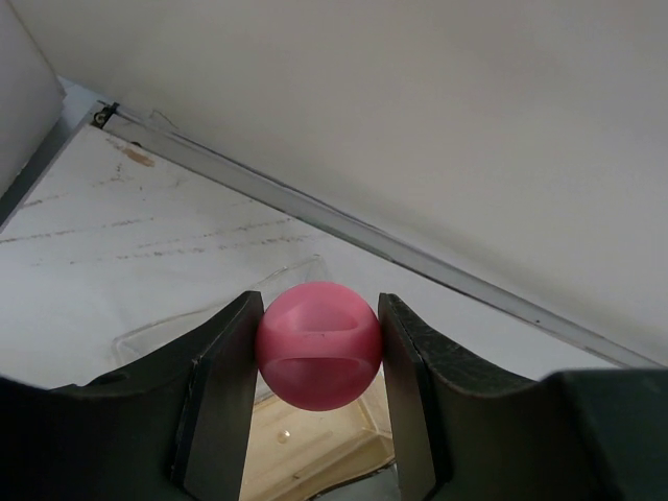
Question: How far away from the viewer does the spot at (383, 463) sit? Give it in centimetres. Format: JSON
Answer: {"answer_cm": 34.3}

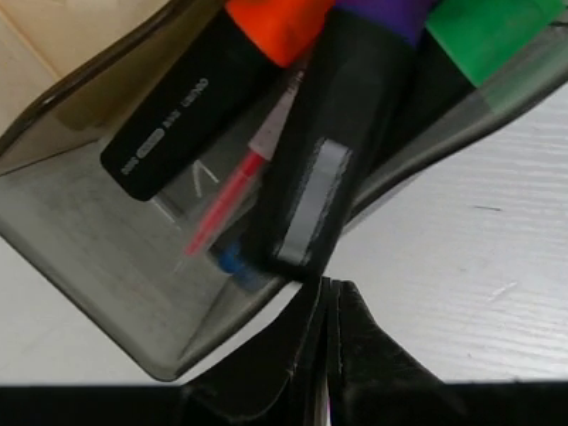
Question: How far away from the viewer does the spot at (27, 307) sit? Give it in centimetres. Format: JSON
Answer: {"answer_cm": 25.6}

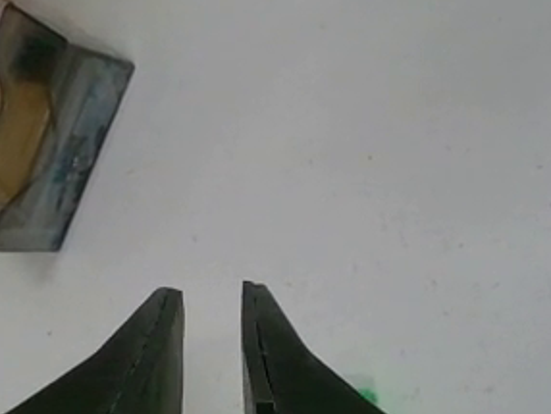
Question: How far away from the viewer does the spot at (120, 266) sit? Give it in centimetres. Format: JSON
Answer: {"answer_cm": 50.3}

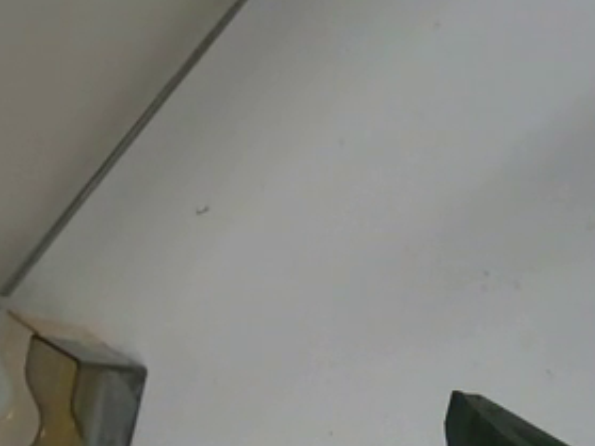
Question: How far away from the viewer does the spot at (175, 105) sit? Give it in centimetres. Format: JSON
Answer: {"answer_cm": 67.6}

